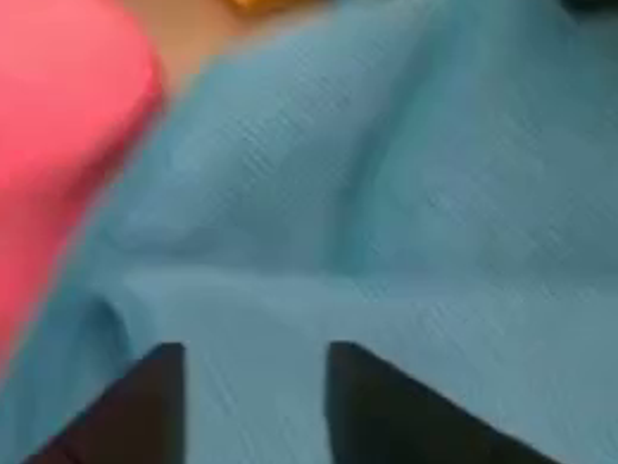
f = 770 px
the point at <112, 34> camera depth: 16.0 cm
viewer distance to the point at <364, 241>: 16.4 cm
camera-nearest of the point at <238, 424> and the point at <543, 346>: the point at <238, 424>
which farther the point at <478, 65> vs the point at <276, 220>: the point at <478, 65>
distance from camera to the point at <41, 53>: 14.6 cm
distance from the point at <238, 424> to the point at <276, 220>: 4.4 cm
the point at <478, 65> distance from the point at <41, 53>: 9.7 cm
